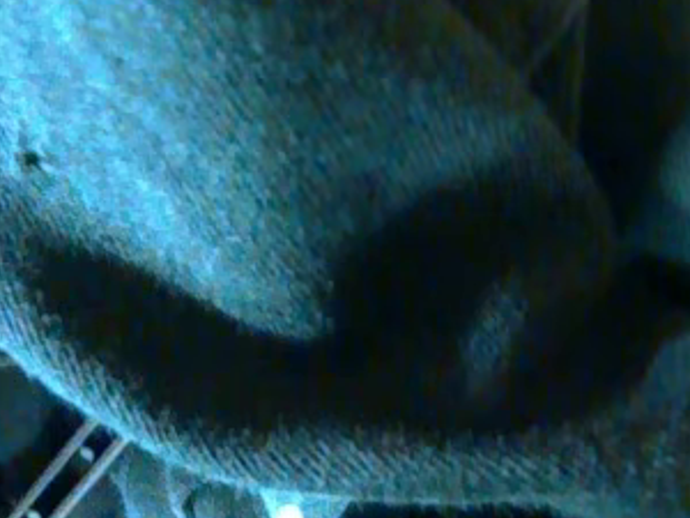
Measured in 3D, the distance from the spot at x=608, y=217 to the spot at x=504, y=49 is 1.9 cm.
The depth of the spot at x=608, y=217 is 6.9 cm.
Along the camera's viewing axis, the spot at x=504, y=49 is 6.4 cm out.
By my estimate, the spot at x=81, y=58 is 6.3 cm from the camera.
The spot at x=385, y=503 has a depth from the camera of 7.2 cm.
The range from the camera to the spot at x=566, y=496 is 6.8 cm.
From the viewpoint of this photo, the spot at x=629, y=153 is 7.0 cm away.
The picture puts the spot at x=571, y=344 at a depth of 7.0 cm.
